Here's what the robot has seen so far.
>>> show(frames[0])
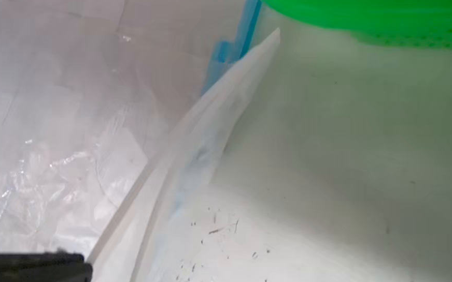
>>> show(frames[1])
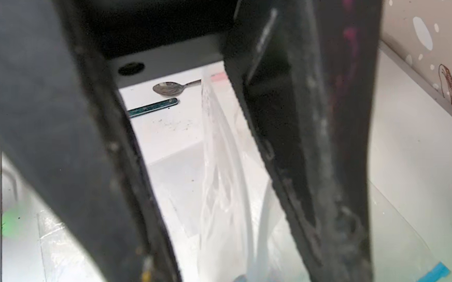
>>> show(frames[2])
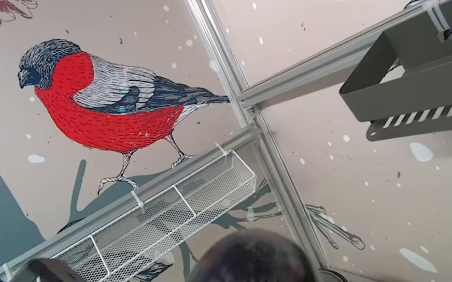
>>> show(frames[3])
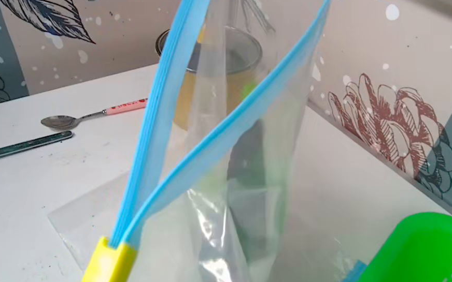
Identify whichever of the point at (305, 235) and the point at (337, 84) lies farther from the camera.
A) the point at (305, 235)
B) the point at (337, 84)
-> B
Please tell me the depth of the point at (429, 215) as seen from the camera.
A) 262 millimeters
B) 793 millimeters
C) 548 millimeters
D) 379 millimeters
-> D
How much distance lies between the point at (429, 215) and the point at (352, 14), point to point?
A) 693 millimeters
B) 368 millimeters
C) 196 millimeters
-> B
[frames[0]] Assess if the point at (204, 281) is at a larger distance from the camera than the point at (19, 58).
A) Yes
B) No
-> B
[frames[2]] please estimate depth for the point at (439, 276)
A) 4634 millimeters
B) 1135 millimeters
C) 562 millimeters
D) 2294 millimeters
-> C
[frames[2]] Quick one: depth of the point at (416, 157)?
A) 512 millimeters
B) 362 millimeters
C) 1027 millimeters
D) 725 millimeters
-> A
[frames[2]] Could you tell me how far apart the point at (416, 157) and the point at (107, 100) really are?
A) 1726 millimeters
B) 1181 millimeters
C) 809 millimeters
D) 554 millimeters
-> D
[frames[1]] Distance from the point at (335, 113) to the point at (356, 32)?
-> 13 millimeters.
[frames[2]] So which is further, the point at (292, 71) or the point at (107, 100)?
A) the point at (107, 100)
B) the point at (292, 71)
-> A
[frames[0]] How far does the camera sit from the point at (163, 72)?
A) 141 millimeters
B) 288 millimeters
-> B
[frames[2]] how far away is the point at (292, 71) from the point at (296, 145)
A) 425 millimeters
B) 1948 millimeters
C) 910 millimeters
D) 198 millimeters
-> D
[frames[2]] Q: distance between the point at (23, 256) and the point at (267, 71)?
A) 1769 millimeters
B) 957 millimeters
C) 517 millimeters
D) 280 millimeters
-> C
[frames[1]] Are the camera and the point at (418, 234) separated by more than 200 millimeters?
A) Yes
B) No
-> A
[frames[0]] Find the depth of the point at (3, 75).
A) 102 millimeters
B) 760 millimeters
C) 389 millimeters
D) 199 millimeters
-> C
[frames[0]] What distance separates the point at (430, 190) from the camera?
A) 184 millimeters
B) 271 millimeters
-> A
